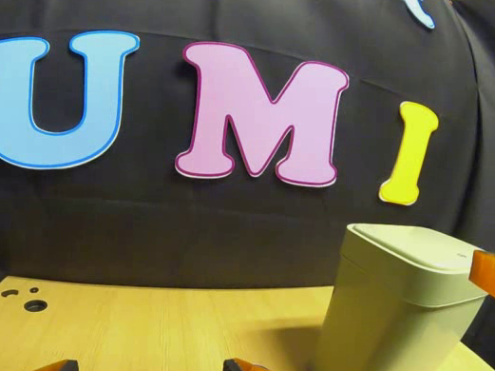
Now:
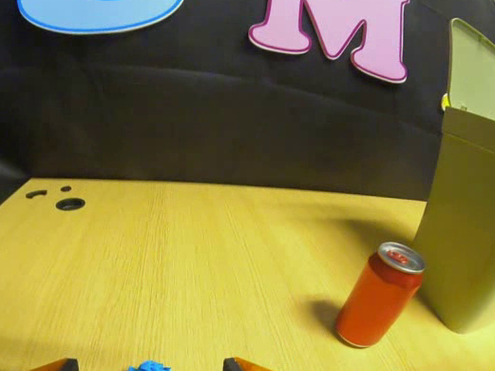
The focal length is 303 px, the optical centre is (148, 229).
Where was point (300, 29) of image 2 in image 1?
[224, 151]
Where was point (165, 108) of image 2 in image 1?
[108, 229]
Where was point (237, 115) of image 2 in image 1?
[169, 233]
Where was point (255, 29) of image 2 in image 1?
[180, 159]
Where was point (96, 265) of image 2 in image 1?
[43, 360]
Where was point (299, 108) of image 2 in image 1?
[226, 223]
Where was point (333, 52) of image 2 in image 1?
[256, 169]
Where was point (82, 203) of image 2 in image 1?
[45, 305]
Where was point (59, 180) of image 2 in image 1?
[29, 280]
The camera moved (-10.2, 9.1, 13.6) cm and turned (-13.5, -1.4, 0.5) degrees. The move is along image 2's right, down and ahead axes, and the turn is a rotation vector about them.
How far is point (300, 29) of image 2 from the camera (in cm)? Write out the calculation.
Match in image 1: (224, 151)
Lens distortion: too large to triangulate
Estimated depth ≈ 37.5 cm
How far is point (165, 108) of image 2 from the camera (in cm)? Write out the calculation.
Match in image 1: (108, 229)
Lens distortion: too large to triangulate
Estimated depth ≈ 50.1 cm
